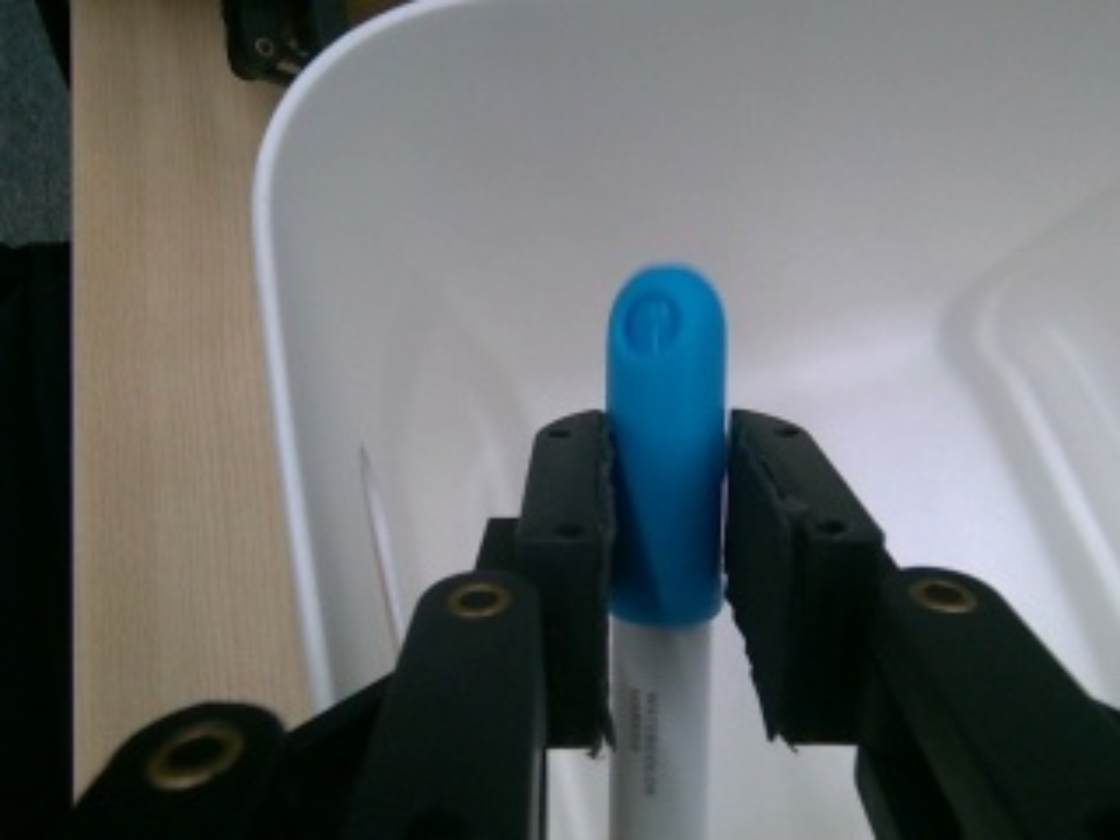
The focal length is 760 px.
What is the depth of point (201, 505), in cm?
22.1
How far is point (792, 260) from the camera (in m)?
0.210
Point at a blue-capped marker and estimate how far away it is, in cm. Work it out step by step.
Location: (663, 337)
Edge pixels: (665, 267), (665, 624)
Span in pixels = 624 - 267 = 357 px
Physical span ≈ 4.5 cm
Depth = focal length × physical span / span in pixels = 760 × 4.5 / 357 = 9.6 cm
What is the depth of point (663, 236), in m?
0.179
